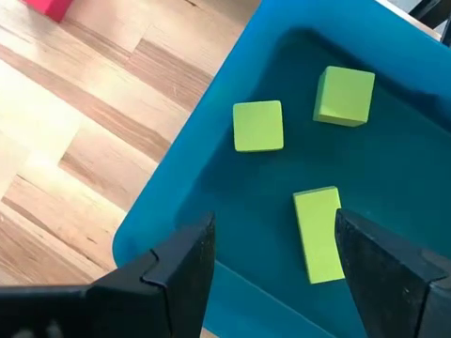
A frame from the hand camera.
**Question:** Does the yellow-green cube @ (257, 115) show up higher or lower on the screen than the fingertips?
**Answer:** higher

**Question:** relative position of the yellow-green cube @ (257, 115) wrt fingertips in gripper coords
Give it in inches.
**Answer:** left by 0.2 in, then up by 0.9 in, then forward by 3.5 in

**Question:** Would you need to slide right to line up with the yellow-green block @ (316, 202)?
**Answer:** yes

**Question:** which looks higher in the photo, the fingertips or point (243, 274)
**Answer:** the fingertips

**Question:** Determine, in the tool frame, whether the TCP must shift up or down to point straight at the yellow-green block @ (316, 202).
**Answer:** down

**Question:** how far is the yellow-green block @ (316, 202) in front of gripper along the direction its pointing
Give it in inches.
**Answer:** 3.2 in

